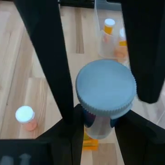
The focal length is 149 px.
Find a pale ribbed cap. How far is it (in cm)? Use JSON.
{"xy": [106, 89], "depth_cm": 6.1}
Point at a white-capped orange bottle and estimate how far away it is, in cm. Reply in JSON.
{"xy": [25, 117], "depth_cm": 22.7}
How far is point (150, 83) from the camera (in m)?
0.06
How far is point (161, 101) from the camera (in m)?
0.35
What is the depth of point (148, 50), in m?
0.06
